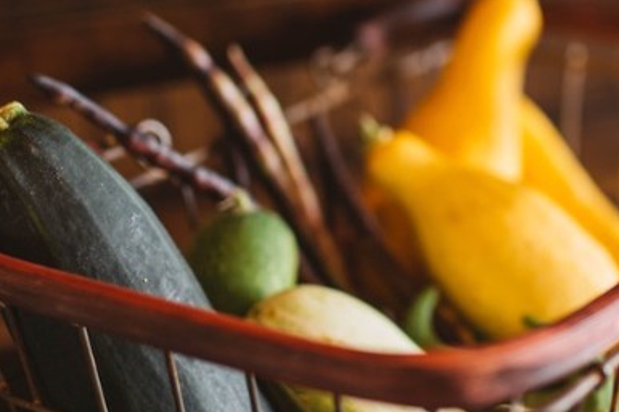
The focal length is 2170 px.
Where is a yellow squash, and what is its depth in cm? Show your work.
Location: (492, 240)
Edges: (370, 153), (582, 304)
Apparent span = sqrt((582 - 370)^2 + (304 - 153)^2) = 260 px
Physical span ≈ 11.5 cm
Distance from the camera = focal length * physical span / apparent span = 2170 * 11.5 / 260 = 96.0 cm
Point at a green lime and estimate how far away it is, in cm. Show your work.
Location: (245, 258)
Edges: (200, 280), (293, 232)
Apparent span = sqrt((293 - 200)^2 + (280 - 232)^2) = 105 px
Physical span ≈ 4.2 cm
Distance from the camera = focal length * physical span / apparent span = 2170 * 4.2 / 105 = 86.8 cm
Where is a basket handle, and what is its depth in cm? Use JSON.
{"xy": [298, 353], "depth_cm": 67.5}
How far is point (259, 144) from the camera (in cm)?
96.6
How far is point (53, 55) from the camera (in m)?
1.032
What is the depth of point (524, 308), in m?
0.950
